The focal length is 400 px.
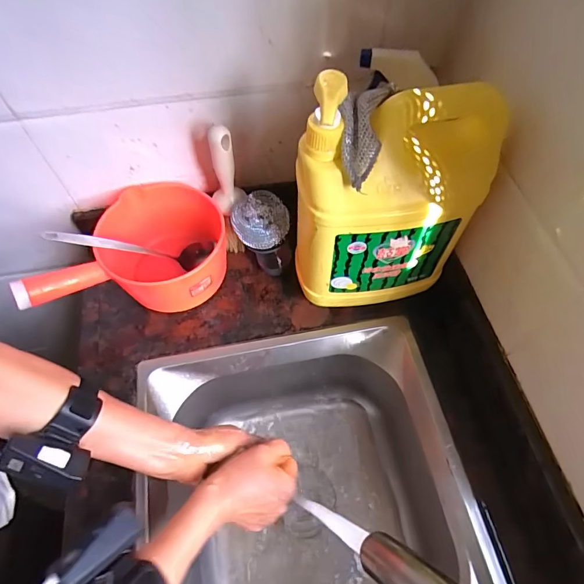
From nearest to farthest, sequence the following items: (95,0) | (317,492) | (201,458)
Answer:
(95,0), (201,458), (317,492)

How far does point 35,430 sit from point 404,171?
0.429 metres

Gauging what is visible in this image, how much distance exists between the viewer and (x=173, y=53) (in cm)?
42.4

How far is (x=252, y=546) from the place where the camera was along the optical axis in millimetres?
609

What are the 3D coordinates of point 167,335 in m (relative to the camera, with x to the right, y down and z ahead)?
(-0.180, 0.063, 0.582)

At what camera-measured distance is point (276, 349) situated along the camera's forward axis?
57.8cm

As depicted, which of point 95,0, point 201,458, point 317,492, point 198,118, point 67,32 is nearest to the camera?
point 95,0

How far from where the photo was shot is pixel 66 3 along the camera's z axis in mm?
351

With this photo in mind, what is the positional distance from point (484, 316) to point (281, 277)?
29.6 cm

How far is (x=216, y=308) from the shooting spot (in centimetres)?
60.5

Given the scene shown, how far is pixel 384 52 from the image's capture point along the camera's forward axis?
432 mm

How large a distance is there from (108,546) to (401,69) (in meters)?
0.548

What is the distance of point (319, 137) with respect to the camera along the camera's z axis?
0.372 meters

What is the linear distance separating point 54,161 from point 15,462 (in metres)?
0.387

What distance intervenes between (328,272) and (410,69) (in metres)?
0.248

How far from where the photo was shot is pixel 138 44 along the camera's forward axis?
401 millimetres

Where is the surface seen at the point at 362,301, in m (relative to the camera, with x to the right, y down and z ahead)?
(0.098, 0.013, 0.561)

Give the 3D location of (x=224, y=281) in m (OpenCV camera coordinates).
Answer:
(-0.107, -0.016, 0.633)

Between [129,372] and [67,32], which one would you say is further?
[129,372]

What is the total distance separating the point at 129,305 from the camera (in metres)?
0.610

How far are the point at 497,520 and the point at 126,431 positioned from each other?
0.441 meters

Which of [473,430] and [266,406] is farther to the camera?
[266,406]

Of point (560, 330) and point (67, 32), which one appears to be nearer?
point (67, 32)
